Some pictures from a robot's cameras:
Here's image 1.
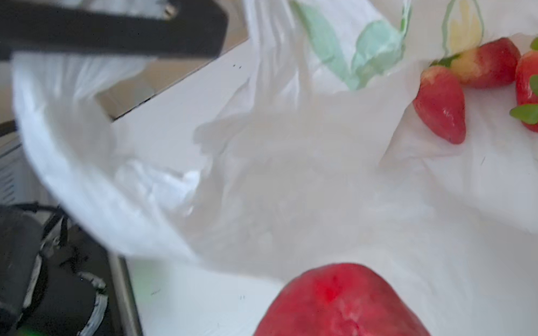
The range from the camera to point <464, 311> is 24.9 centimeters.
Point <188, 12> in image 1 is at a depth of 12.7 centimeters.
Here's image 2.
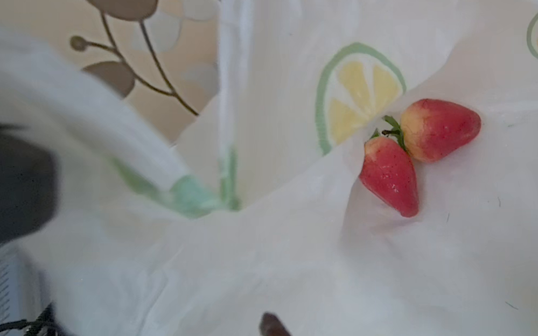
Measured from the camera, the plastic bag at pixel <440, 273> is 26.8 centimeters away.
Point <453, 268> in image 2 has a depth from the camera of 26.5 centimeters.
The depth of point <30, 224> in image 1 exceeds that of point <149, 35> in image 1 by 19.2 centimeters.
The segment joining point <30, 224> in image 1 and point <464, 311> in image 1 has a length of 33.5 centimeters.
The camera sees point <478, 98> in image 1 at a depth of 34.4 centimeters.
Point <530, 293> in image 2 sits 22.6 centimeters from the camera.
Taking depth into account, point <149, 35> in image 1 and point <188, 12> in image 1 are 1.4 centimeters apart.
